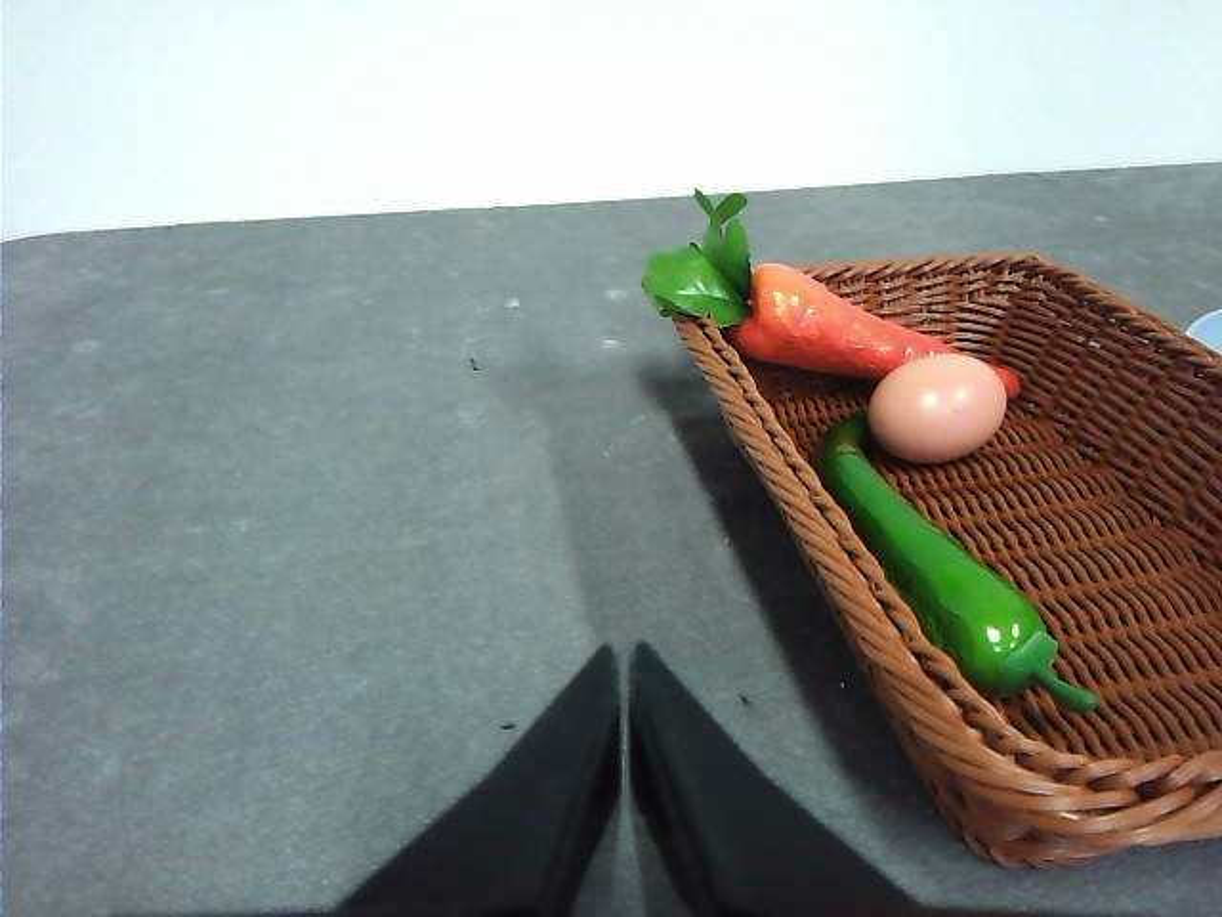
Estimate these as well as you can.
<question>Suppose the image is rotated 180 degrees. Which of the green pepper near (969, 610) or the carrot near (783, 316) would end up nearer the bottom edge?</question>
<answer>The carrot.</answer>
<question>Scanning this photo from bottom to top, which of the green pepper near (969, 610) or the carrot do you reach last?</question>
<answer>The carrot.</answer>
<question>To approach the carrot from the side away from the green pepper near (969, 610), do I come in from the left or right, in the camera view?</question>
<answer>Left.</answer>
<question>To push the carrot away from the green pepper near (969, 610), which side of the carrot does my hand go on, left or right, from the camera's view?</question>
<answer>Right.</answer>
